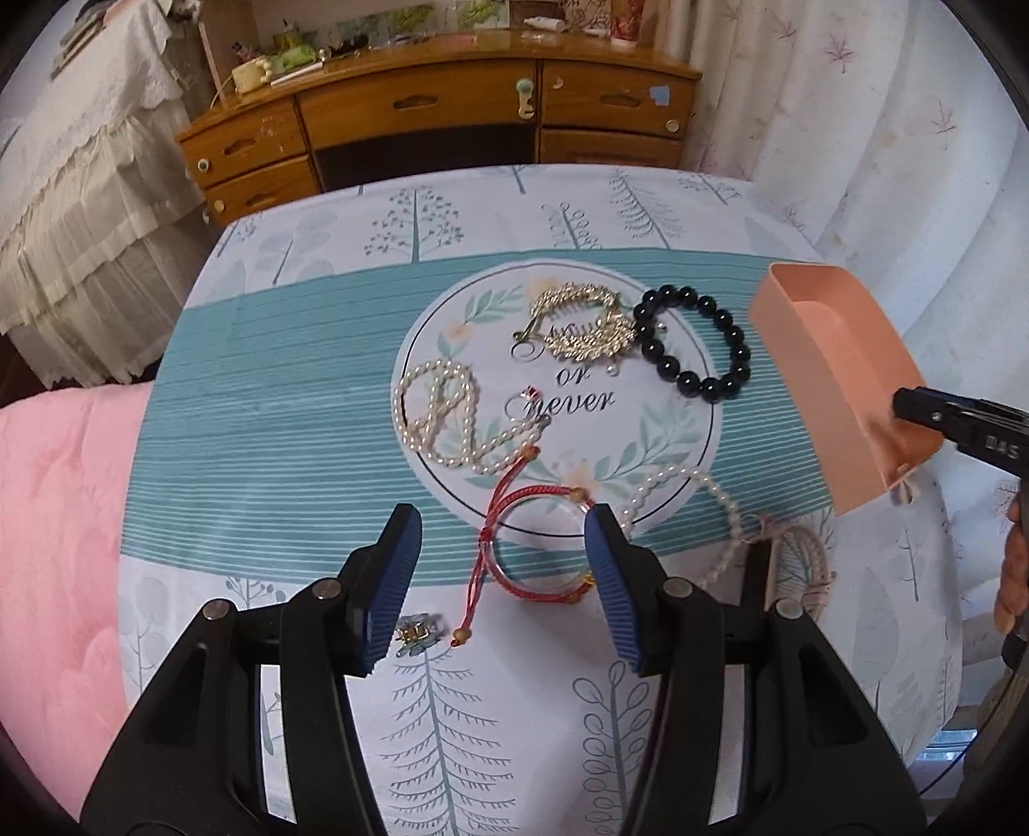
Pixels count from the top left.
the gold charm at column 605, row 337 span across: 7 centimetres
distant one of the peach tray at column 841, row 358, the wooden dresser at column 441, row 103: the wooden dresser
